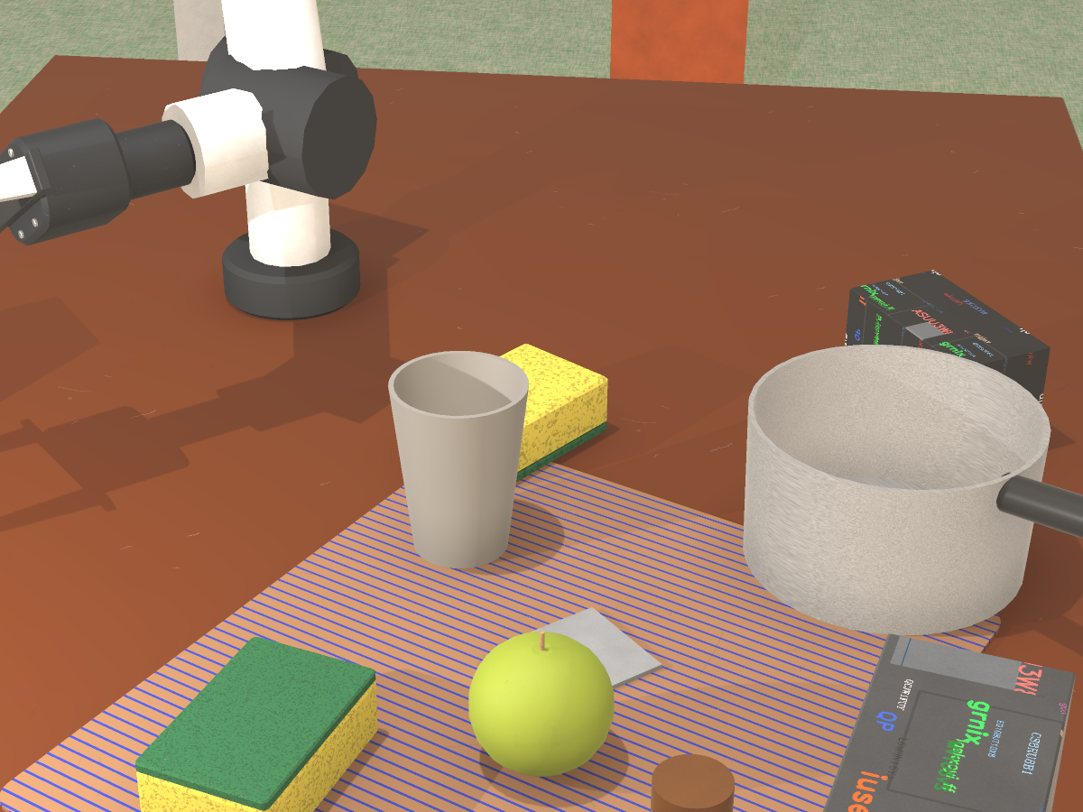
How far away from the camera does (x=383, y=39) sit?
4373 mm

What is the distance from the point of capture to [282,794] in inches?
36.36

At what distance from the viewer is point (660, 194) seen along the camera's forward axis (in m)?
1.63

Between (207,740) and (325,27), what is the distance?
11.987 ft

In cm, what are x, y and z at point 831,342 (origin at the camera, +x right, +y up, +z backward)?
(20.7, 4.5, -140.4)

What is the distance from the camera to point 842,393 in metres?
1.20

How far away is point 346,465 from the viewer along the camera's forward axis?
125.1 centimetres

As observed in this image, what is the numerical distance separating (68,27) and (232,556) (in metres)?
3.51

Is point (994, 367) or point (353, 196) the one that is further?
point (353, 196)

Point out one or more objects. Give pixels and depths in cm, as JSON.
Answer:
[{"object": "sponge", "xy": [262, 734], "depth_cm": 95.0}]

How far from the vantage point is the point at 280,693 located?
979mm

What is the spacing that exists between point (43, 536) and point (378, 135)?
66.7 centimetres

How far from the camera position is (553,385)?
1.26 m

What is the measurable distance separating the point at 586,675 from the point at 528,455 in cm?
28.8

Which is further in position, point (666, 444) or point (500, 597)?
point (666, 444)

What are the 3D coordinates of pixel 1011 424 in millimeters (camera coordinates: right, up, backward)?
(277, -11, -1158)

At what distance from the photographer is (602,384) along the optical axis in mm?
1264

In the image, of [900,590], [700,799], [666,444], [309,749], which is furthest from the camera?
[666,444]
